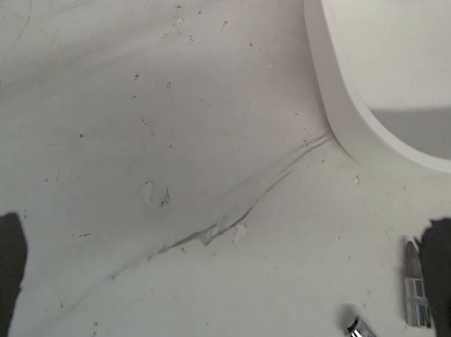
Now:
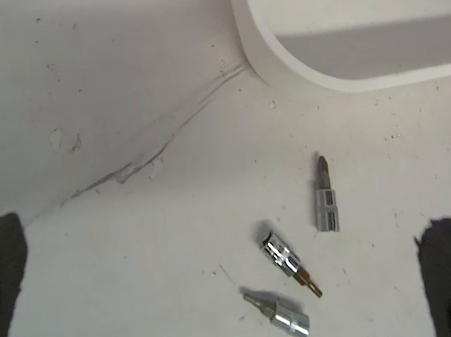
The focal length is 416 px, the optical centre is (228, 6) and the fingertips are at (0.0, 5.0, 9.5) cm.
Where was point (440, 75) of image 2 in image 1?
out of view
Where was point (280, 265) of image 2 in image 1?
out of view
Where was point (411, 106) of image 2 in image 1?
out of view
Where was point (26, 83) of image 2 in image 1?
[123, 134]
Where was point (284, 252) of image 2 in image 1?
out of view
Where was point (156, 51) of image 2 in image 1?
[242, 114]
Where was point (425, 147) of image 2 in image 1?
out of view
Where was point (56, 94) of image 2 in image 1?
[149, 147]
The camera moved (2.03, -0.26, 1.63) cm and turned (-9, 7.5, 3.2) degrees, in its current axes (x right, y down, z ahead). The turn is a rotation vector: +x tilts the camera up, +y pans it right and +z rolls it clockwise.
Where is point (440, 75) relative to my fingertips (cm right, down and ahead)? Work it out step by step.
Same point in image 1: out of view, so can't triangulate
Depth ≈ 20.8 cm
Right of the camera ≈ 10.6 cm
Down from the camera ≈ 3.3 cm
Offset = (right, down, depth) − fingertips = (10.6, 3.3, 20.8) − (0.0, 5.0, 9.5) = (10.6, -1.7, 11.3) cm
Would the fingertips close on that exact spot? no
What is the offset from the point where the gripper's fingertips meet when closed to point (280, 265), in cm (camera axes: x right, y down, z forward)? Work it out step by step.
Same point in image 1: out of view, so can't triangulate
Depth ≈ 21.4 cm
Right of the camera ≈ 2.7 cm
Down from the camera ≈ 12.6 cm
Offset = (right, down, depth) − fingertips = (2.7, 12.6, 21.4) − (0.0, 5.0, 9.5) = (2.7, 7.6, 11.9) cm
Would the fingertips close on that exact spot? no
